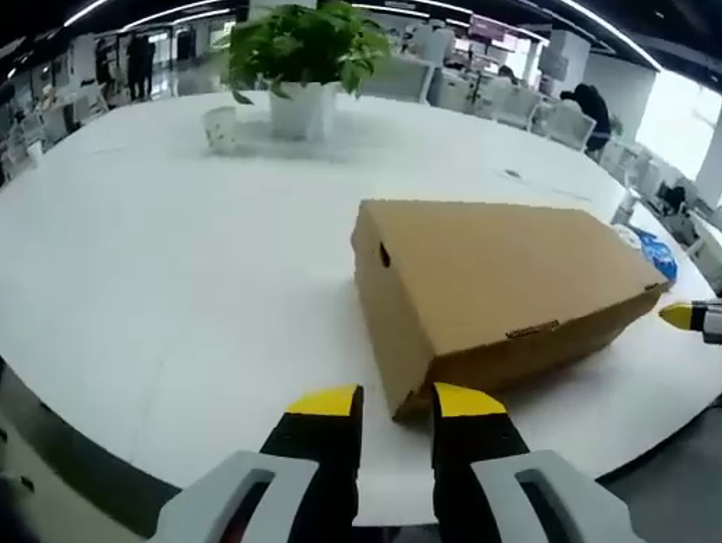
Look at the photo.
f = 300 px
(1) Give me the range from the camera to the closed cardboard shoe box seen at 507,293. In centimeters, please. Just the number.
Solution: 16.8
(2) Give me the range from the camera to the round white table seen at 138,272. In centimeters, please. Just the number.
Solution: 26.6
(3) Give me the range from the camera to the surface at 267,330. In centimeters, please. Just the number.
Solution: 24.4
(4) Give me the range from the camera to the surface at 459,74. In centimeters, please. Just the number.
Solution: 276.1
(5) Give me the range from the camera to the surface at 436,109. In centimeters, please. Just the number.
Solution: 98.9
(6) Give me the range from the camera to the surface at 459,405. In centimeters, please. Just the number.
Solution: 8.8
